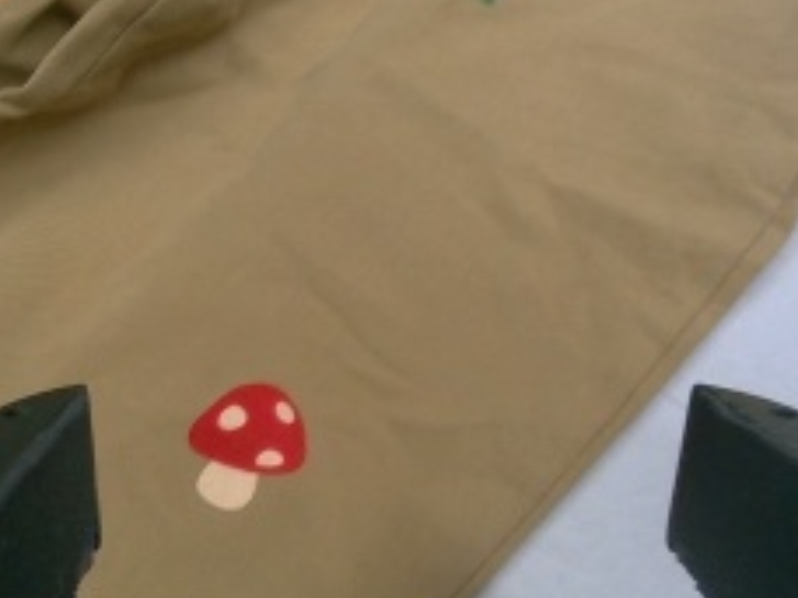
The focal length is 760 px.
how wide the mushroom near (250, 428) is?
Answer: 2.4 cm
